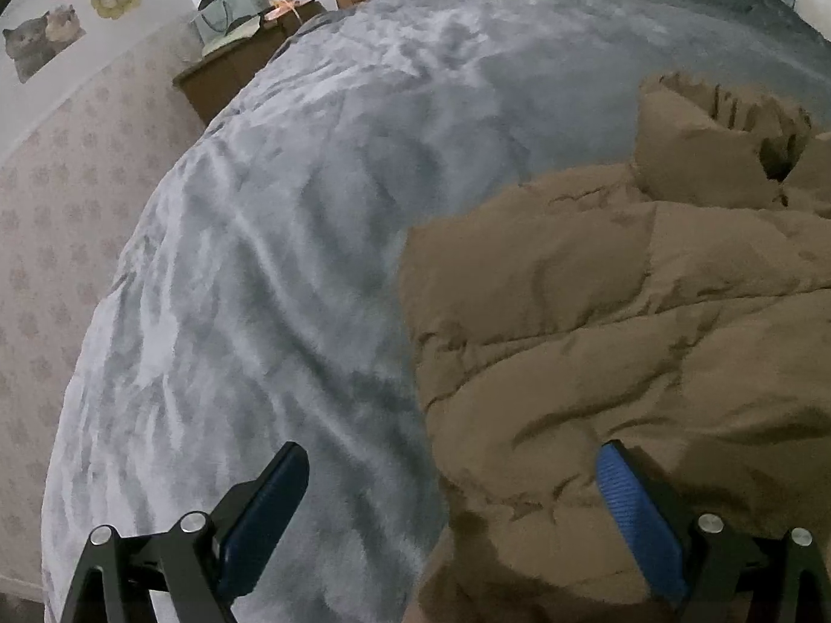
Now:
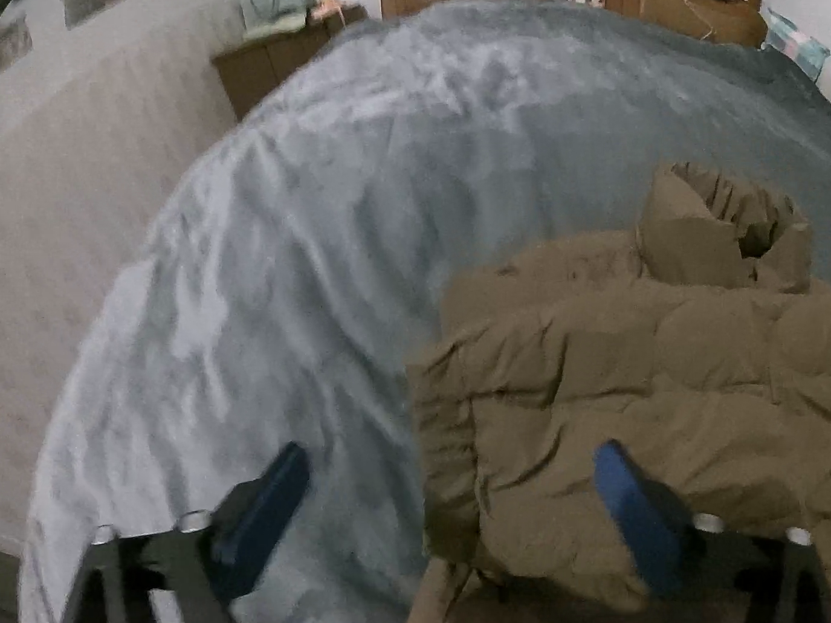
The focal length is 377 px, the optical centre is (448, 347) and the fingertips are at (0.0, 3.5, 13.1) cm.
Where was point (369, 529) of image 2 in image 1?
[335, 567]
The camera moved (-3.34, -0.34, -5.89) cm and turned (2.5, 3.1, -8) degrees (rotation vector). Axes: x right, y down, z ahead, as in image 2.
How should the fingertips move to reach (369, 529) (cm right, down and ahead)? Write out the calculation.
In image 1: (335, 567)
Lens distortion: too large to triangulate
Depth by eye ≈ 21.1 cm
Right of the camera ≈ -4.9 cm
Down from the camera ≈ 11.3 cm
Offset = (right, down, depth) − fingertips = (-4.9, 11.3, 21.1) − (0.0, 3.5, 13.1) = (-4.9, 7.8, 8.0) cm
Would closing now pinch that exact spot? no
